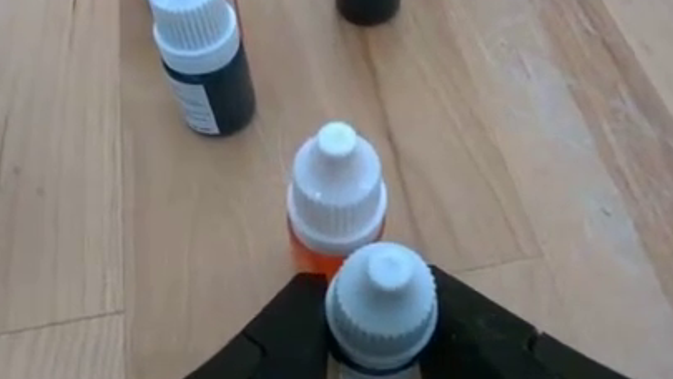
Looking through the camera, pixel (612, 120) is about 14.0 cm away.
Along the camera's viewing axis, pixel (670, 228) is 12.6 cm out.
The camera sees pixel (54, 157) at a depth of 13.4 cm.
From the viewpoint of this photo, pixel (595, 93) is 14.4 cm away.
Pixel (542, 75) sits 14.7 cm from the camera.
The direct distance between pixel (542, 75) and pixel (670, 228) works out to 5.0 cm.
Judging by eye, pixel (471, 211) is 12.8 cm from the camera.
